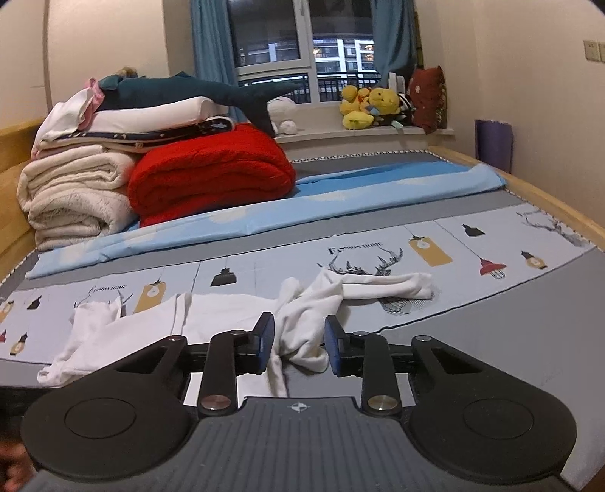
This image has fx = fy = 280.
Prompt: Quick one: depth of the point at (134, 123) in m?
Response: 0.818

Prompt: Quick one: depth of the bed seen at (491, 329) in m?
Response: 0.356

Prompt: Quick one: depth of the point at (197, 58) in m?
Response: 1.499

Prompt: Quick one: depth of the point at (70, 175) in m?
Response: 0.784

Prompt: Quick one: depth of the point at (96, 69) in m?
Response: 0.962

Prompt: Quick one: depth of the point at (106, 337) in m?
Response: 0.377

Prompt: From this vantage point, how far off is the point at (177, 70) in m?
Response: 1.202

